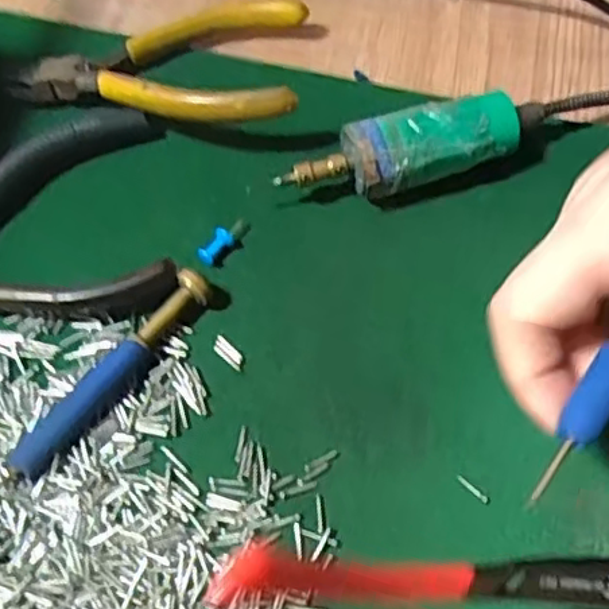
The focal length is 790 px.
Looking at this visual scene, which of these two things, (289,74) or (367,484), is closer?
(367,484)

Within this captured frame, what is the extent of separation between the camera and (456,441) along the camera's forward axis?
0.858 ft

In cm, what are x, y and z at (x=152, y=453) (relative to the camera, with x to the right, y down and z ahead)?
(-5.0, 4.9, 26.4)

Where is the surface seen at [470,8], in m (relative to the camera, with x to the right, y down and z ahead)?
(0.077, -0.137, 0.359)

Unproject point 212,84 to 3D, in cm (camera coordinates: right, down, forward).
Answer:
(-4.0, -9.6, 34.4)

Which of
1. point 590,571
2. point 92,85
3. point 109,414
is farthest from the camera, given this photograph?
point 92,85

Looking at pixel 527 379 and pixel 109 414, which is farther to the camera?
pixel 109 414

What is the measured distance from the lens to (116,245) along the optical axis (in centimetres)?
29.6

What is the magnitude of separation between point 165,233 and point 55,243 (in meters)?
0.039

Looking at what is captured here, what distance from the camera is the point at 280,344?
0.281 meters

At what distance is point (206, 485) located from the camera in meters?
0.258

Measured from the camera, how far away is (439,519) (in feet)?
0.826

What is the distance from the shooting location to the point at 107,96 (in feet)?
1.042

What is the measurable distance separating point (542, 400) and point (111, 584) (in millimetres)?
140

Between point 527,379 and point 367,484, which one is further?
point 367,484

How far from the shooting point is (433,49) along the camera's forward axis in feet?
1.142

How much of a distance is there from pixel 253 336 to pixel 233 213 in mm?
53

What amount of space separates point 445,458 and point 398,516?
0.025 metres

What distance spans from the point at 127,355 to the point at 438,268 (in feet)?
0.375

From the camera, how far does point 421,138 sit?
28.8 cm

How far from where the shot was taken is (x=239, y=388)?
275mm

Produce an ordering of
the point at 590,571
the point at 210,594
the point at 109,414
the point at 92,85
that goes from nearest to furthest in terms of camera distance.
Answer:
the point at 590,571
the point at 210,594
the point at 109,414
the point at 92,85

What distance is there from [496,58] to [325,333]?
0.522 ft
